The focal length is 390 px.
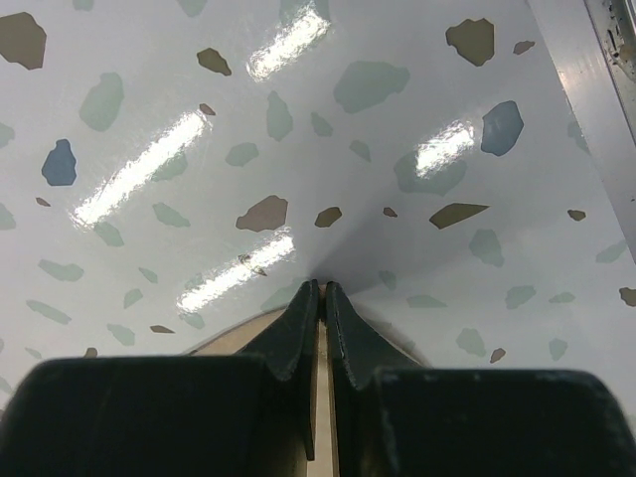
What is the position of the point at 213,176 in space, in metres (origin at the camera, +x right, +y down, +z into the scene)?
(-0.038, -0.023, 0.131)

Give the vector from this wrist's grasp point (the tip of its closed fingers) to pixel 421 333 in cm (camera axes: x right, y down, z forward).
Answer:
(4.0, 1.8, 0.9)

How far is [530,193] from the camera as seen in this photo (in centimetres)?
12.5

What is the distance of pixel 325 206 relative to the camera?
0.133m

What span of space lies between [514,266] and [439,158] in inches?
1.98

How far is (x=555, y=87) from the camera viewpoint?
0.109 meters

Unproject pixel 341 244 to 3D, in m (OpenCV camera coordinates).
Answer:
(0.006, 0.000, 0.141)

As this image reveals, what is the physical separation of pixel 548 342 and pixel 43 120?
20.1 centimetres

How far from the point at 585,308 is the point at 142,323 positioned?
0.590 ft

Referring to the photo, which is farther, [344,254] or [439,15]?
[344,254]

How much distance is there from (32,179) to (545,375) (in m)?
0.165

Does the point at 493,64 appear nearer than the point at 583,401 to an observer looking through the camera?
No

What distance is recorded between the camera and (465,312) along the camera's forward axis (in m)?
0.151

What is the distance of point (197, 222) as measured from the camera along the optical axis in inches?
5.55

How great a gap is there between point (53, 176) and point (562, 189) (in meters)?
0.172

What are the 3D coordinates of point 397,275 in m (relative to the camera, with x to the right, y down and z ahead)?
(0.027, 0.012, 0.145)

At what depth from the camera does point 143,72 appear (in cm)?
11.6

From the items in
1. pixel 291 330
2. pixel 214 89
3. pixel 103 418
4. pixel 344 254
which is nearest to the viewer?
pixel 103 418

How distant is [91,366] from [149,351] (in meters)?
0.161

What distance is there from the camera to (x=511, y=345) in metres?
0.158

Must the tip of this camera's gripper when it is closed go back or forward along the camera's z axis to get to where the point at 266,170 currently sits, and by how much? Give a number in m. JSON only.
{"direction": "back", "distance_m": 0.021}

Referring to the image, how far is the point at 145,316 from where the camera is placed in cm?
16.7

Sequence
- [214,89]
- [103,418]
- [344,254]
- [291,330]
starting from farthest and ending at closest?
[344,254]
[214,89]
[291,330]
[103,418]

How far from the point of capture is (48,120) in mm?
126

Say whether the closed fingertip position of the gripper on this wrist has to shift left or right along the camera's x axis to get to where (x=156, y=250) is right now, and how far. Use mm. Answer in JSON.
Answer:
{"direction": "left", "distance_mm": 63}

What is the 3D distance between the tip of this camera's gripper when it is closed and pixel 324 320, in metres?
0.012

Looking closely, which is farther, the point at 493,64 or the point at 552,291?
the point at 552,291
